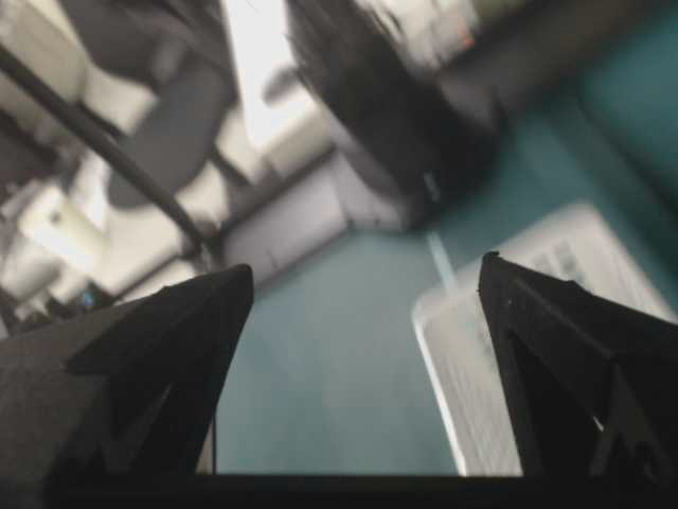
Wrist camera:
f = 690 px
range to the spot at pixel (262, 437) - 582 millimetres
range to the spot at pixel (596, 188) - 504 millimetres
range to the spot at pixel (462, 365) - 428 millimetres
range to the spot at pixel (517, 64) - 630 millimetres
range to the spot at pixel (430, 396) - 498 millimetres
